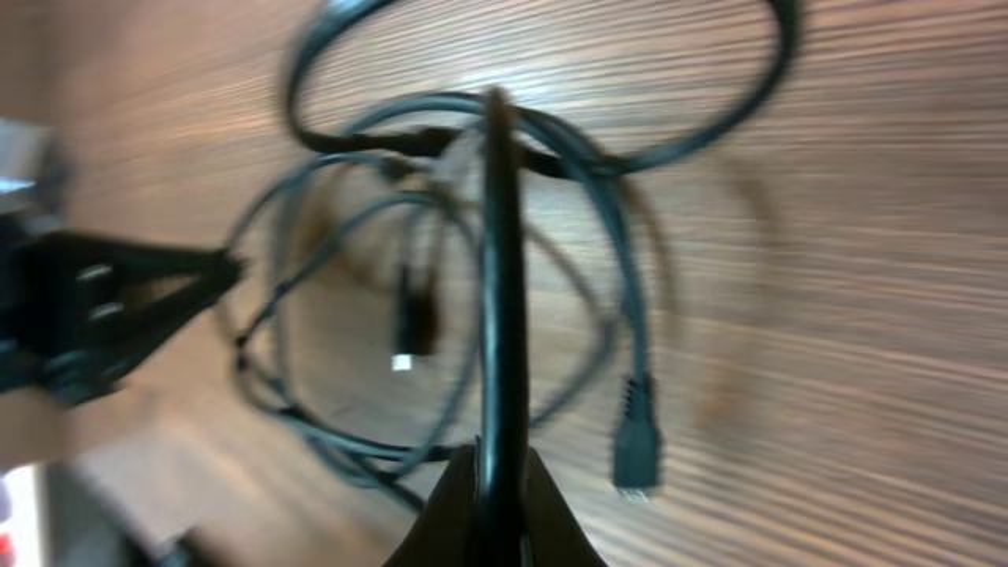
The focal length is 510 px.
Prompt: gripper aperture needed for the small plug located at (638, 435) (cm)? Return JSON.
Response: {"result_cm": 1.6}

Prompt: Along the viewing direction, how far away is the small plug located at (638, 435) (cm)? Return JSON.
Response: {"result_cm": 18.1}

